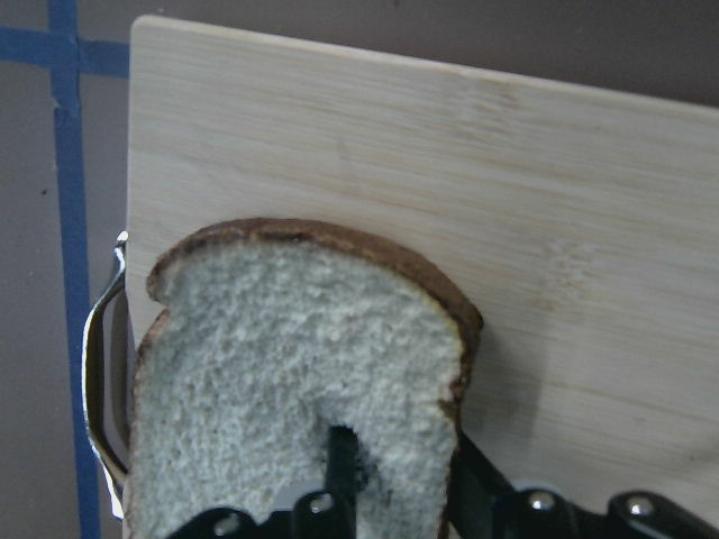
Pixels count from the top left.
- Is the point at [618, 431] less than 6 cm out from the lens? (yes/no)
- no
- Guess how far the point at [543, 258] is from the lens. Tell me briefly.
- 13 cm, roughly.
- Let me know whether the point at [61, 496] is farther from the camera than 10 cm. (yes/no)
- yes
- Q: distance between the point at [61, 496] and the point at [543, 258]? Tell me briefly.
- approx 22 cm
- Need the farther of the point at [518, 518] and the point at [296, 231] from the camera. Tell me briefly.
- The point at [296, 231].
